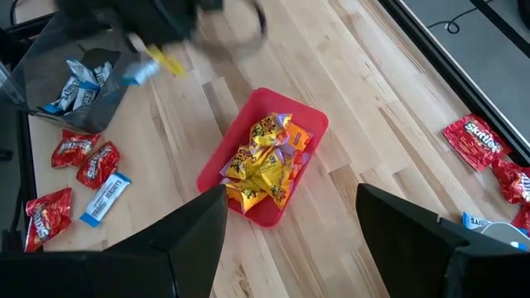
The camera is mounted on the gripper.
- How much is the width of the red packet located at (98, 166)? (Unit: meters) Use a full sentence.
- Width-wise, the red packet located at (98, 166) comes in at 0.041 m.
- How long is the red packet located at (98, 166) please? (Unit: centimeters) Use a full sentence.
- The longest side of the red packet located at (98, 166) is approximately 7.3 cm.
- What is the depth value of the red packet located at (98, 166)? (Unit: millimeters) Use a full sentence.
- The red packet located at (98, 166) appears at a camera distance of 425 mm.
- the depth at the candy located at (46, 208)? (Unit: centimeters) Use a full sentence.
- The distance from the camera to the candy located at (46, 208) is 40.9 cm.
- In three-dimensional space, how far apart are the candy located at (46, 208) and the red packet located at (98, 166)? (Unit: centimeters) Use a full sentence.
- The distance from the candy located at (46, 208) to the red packet located at (98, 166) is 9.5 cm.
